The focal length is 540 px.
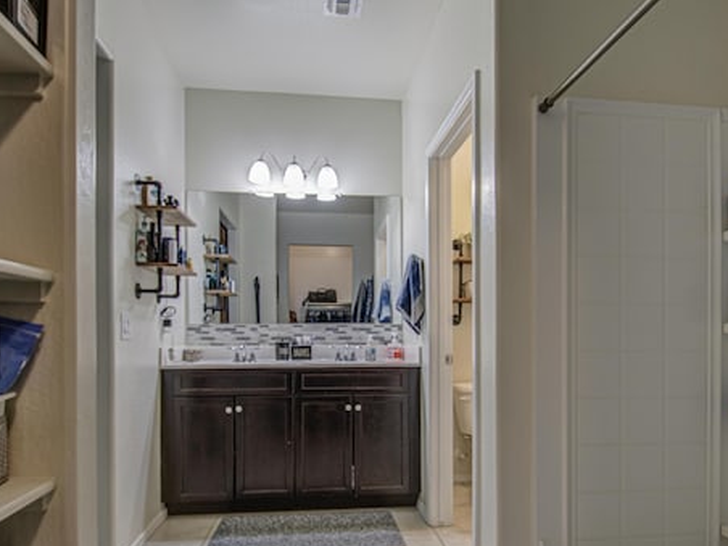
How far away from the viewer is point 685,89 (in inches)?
82.1

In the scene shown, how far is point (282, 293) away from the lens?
12.9 feet

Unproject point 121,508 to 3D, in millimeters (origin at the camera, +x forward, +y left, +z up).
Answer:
(2548, 1122, -1092)

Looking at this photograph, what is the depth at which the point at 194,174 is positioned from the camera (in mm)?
3864

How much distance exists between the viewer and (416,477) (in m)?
3.26

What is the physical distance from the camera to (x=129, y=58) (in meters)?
2.74

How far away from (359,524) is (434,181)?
1.99m

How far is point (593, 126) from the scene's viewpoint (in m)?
2.01

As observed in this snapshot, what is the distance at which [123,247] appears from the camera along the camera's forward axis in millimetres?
2651

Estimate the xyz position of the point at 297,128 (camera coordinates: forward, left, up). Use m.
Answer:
(3.96, 0.48, 1.05)

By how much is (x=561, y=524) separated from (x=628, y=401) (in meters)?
0.52

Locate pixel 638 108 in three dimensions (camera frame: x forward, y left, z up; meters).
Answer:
(2.03, -1.05, 0.63)

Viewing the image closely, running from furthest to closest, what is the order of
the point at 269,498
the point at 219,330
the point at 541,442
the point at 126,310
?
1. the point at 219,330
2. the point at 269,498
3. the point at 126,310
4. the point at 541,442

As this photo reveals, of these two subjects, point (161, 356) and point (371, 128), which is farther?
point (371, 128)

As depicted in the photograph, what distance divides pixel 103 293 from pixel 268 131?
74.3 inches

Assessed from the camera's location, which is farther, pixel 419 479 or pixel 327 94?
pixel 327 94

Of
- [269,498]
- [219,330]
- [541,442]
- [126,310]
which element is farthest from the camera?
[219,330]

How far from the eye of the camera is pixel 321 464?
10.6ft

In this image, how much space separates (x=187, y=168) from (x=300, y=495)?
2.32m

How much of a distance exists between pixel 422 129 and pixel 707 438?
220cm

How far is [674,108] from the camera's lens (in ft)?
6.71

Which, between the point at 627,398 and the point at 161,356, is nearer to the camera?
the point at 627,398

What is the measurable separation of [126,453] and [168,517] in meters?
0.76
